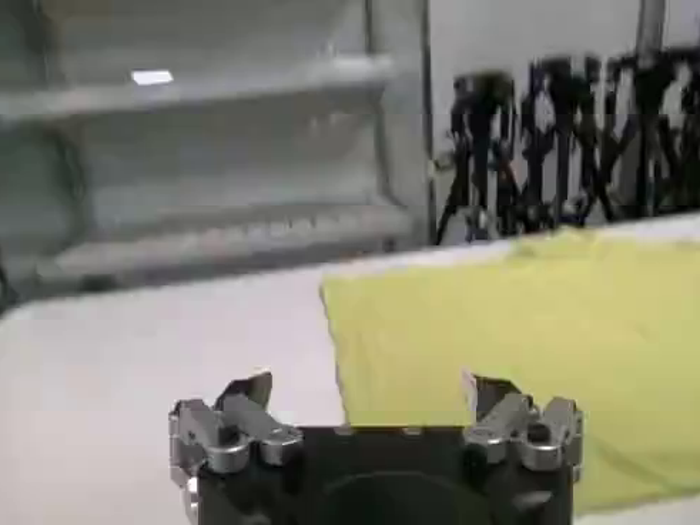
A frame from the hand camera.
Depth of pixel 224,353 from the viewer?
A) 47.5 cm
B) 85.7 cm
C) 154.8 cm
A
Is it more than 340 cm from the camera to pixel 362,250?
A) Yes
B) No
B
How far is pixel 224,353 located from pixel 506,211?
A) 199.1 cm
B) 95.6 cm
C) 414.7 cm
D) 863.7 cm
B
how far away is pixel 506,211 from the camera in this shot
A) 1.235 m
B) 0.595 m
A
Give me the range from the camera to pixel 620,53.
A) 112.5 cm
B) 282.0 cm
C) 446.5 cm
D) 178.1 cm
D
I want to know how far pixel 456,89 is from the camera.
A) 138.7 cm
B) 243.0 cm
A
